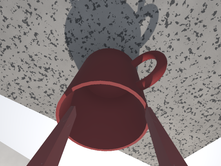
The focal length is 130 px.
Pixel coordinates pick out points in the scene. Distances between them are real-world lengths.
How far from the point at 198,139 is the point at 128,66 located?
25.4 centimetres

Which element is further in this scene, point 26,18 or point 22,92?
point 22,92

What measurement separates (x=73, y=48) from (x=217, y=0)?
7.67 inches

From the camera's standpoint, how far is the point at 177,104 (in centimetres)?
23.4

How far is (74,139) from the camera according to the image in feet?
0.466

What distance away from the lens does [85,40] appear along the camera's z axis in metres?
0.189

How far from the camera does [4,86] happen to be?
0.235m

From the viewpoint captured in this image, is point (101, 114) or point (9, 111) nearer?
point (101, 114)

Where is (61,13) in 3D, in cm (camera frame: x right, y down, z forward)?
(-6.3, -9.1, 17.4)

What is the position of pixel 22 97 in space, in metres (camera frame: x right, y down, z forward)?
(-0.160, 0.027, 0.245)

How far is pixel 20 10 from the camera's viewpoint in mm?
176

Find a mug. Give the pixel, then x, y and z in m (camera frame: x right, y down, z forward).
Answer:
(109,105), at (-0.001, 0.036, 0.214)

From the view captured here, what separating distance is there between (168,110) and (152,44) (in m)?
0.130

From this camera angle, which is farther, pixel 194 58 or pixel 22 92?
pixel 22 92

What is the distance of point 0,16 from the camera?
18.1cm

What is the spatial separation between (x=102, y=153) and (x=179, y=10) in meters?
0.321

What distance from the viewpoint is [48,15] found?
17.7cm

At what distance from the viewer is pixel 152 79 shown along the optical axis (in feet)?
0.380
